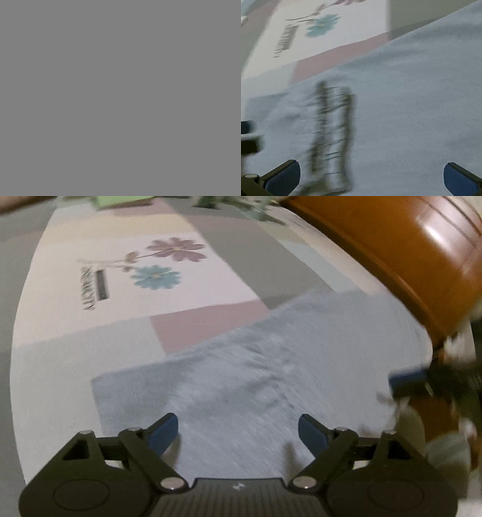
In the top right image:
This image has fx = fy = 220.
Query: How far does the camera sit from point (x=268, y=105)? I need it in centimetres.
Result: ~34.5 cm
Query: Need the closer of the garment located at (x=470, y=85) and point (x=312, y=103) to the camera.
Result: The garment located at (x=470, y=85)
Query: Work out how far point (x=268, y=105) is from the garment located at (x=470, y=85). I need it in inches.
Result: ~11.8 in
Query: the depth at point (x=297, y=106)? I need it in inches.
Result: ~12.1 in
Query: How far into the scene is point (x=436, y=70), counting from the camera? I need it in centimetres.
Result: ~23.8 cm
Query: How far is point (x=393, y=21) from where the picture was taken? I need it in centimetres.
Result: ~32.6 cm
